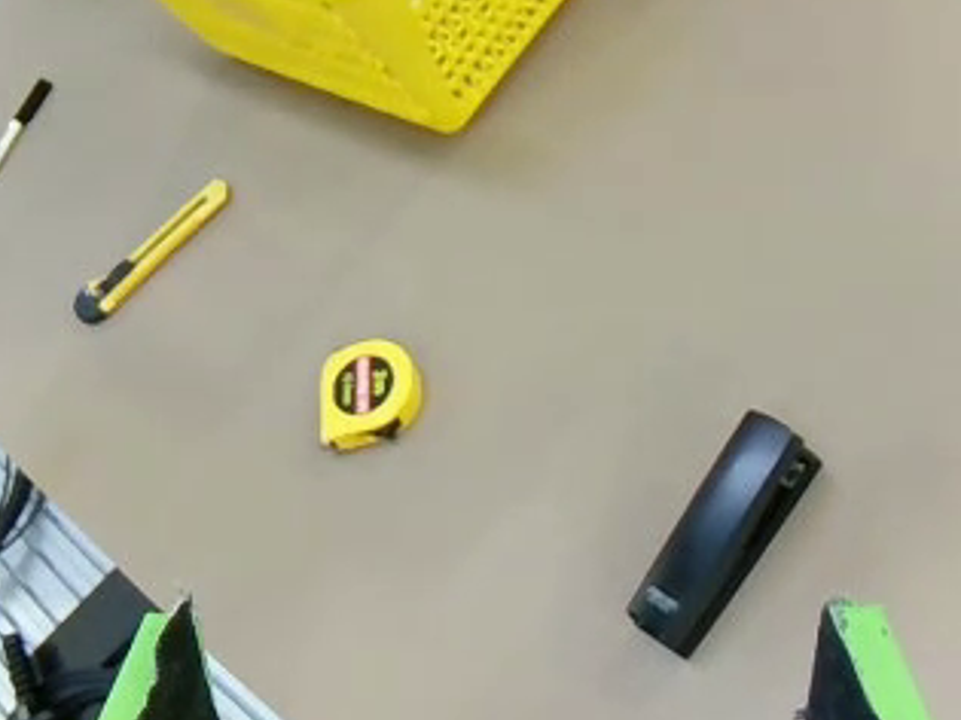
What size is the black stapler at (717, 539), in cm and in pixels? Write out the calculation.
Actual span ≈ 11.3 cm
Endpoints: (653, 637), (790, 431)
Span in pixels = √((790 - 653)² + (637 - 431)²) = 247 px
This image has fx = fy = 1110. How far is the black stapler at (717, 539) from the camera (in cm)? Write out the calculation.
Distance = focal length × actual span / span in pixels = 1110 × 11.3 / 247 = 50.8 cm
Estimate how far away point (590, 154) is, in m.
0.69
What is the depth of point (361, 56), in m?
0.67
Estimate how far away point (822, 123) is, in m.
0.64
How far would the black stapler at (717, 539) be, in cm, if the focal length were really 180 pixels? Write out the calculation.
Distance = focal length × actual span / span in pixels = 180 × 11.3 / 247 = 8.2 cm
